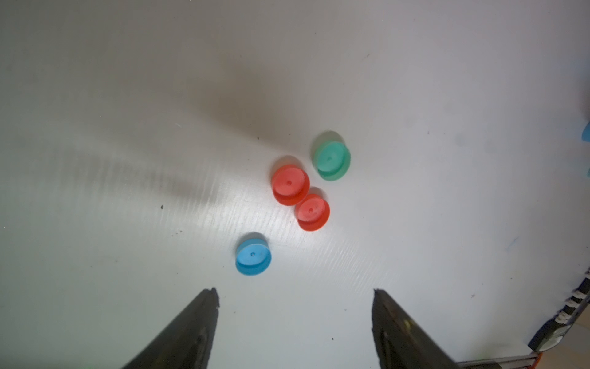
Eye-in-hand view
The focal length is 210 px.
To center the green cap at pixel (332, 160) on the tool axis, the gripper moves 2.7 cm right and 3.6 cm up.
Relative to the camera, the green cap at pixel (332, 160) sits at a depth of 14.8 cm.
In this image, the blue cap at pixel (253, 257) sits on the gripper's left.
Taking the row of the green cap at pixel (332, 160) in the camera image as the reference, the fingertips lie below it.
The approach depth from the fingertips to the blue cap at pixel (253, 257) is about 5.3 cm.
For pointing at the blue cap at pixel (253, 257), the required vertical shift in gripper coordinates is down.
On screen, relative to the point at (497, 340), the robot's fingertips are higher.
